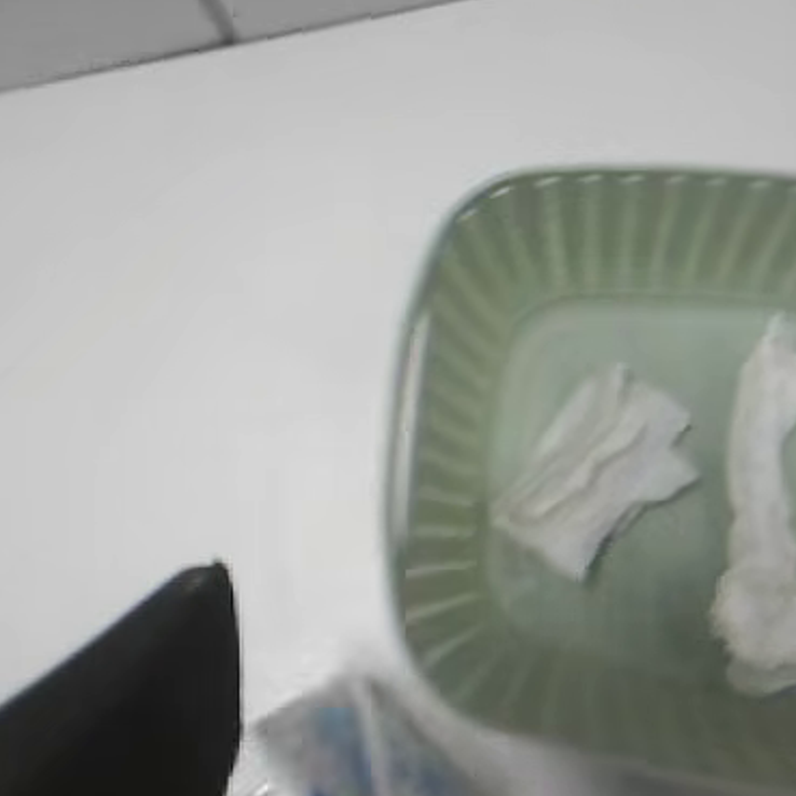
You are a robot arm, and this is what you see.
How much lateral travel brings the tool tip in line with the basket located at (469,441), in meters?
Answer:
left by 0.018
